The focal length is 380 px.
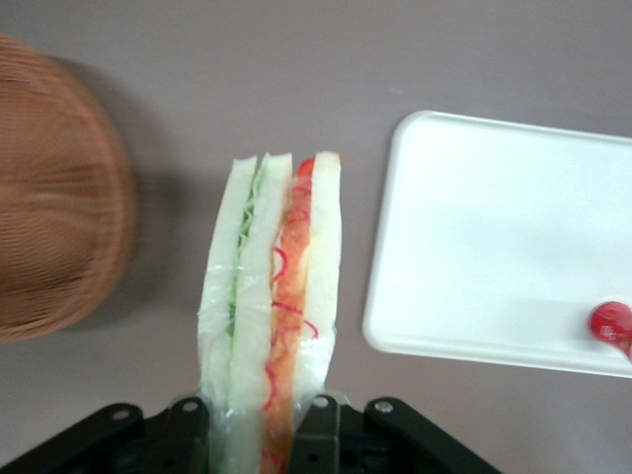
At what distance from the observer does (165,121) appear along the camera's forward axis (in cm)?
38.8

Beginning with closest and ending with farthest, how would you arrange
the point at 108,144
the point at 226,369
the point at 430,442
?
the point at 430,442, the point at 226,369, the point at 108,144

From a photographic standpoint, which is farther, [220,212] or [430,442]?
[220,212]

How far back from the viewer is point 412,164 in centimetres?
39.8

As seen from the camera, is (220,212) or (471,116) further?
(471,116)

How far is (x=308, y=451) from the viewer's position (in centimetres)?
8.8

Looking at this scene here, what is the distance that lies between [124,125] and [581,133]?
0.466 meters

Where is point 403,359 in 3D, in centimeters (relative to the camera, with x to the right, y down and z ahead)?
(9.9, 13.9, 45.0)

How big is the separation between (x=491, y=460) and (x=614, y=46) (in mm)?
484

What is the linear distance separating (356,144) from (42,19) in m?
0.325

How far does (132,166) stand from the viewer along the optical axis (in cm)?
39.7

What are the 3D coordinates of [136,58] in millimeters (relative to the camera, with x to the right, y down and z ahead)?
(-179, -181, 374)

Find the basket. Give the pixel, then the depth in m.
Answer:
(54, 188), 0.388 m

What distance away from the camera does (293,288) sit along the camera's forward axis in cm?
12.5

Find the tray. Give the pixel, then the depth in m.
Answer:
[494, 227], 0.412 m

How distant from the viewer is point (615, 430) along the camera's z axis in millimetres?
469

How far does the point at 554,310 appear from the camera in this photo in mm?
434

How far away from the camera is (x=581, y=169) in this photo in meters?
0.399

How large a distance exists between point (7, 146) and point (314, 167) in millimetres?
384

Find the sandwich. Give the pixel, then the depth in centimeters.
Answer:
(272, 296), 12.4 centimeters
